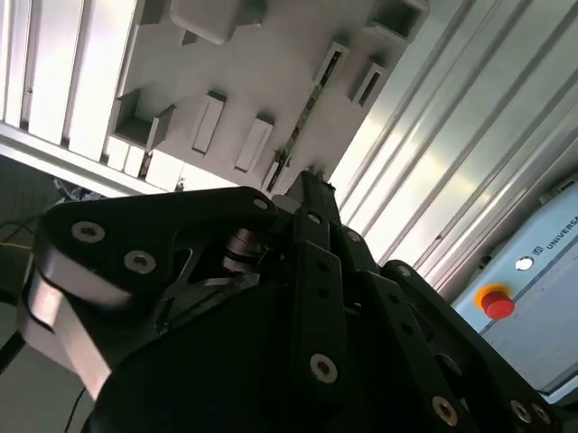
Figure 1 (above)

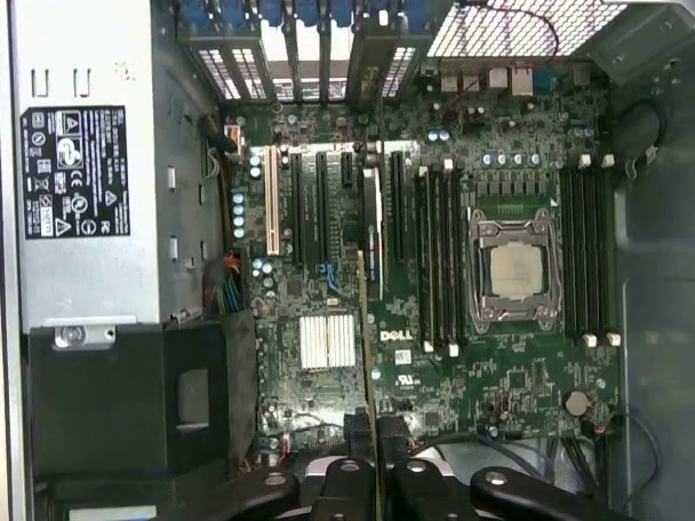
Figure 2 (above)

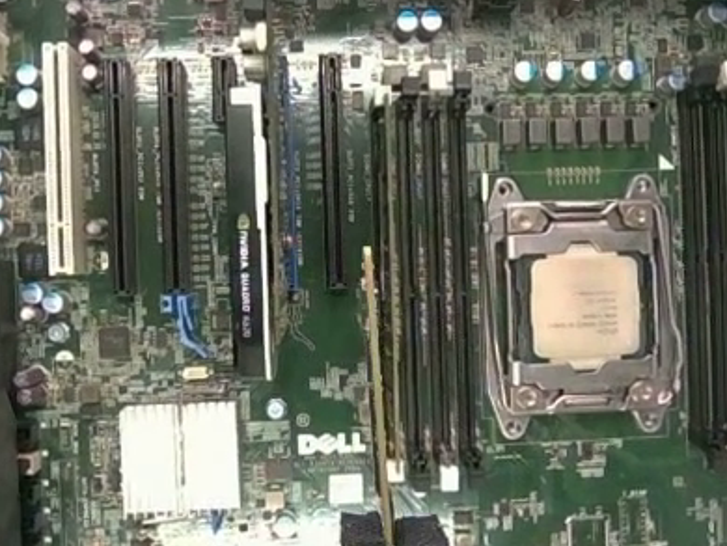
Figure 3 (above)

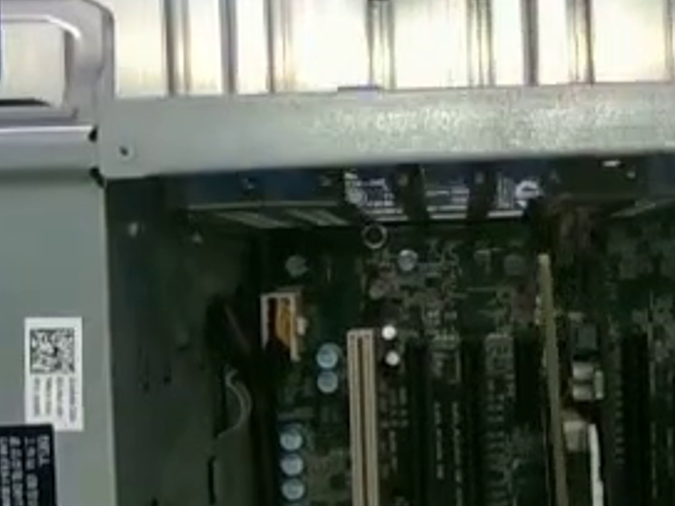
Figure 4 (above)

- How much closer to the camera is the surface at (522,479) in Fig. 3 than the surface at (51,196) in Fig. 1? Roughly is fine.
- 1021mm
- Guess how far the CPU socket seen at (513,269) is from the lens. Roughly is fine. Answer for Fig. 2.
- approx. 373mm
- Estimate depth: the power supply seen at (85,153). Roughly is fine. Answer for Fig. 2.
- approx. 219mm
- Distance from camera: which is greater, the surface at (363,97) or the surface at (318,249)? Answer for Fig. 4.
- the surface at (318,249)
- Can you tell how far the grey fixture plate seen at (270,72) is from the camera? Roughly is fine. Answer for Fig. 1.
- approx. 306mm
